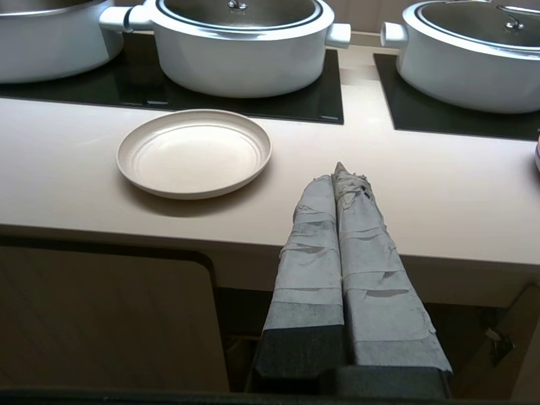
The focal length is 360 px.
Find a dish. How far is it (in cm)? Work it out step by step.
Pixel: (194, 153)
Opposite edges: (117, 164), (271, 145)
Size in pixels = √((271 − 117)² + (164 − 145)²) = 155 px
Physical size ≈ 19.3 cm
Depth = focal length × physical size / size in pixels = 360 × 19.3 / 155 = 44.8 cm
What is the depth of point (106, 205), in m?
0.41
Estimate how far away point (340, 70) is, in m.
0.74
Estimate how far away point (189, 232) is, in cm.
39.4
